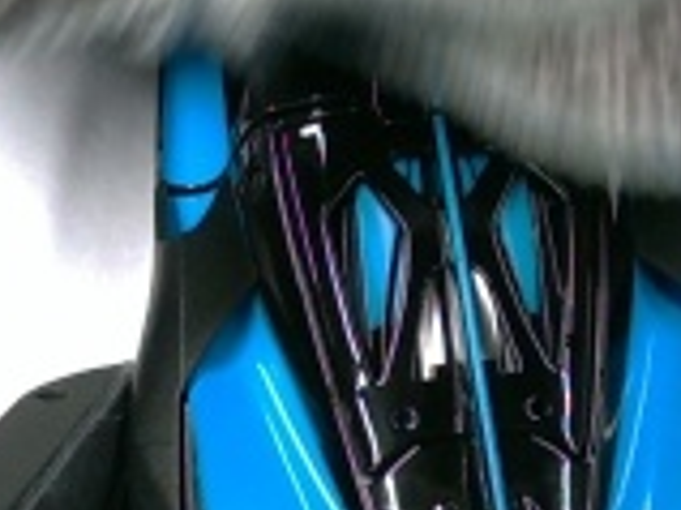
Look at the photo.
(1) Let me know the depth of point (421, 327). Report lengths in inches. Round it. Reply in plain English.
Solution: The distance between the camera and point (421, 327) comes out to 3 inches.
(2) Depth-wise, point (92, 250) or point (618, 370): which comes first? Reply in plain English.
Solution: When point (92, 250) and point (618, 370) are compared by distance to the camera, the closer is point (618, 370).
(3) From where this photo was taken, how far away is point (674, 272)? Report lengths in inches. Round it. Reply in plain English.
Solution: Relative to the camera, point (674, 272) sits at a depth of 3 inches.
(4) In this picture, how far from the camera is point (96, 83)? Report lengths in inches. Round it. Reply in plain English.
Solution: As far as I can tell, point (96, 83) is 6 inches from the camera.
(5) What's the z-distance of point (661, 306) from the camera? Report lengths in inches. Round it. Reply in plain English.
Solution: The camera sees point (661, 306) at a depth of 3 inches.
(6) How much distance separates the camera from point (558, 272)? Report lengths in inches. Round it. Reply in plain English.
Solution: In this image, the depth of point (558, 272) is roughly 3 inches.
(7) Now find how far point (674, 272) is from point (92, 250). Report lengths in inches. Round it. Reply in plain English.
Solution: The real-world distance between point (92, 250) and point (674, 272) is approximately 3 inches.
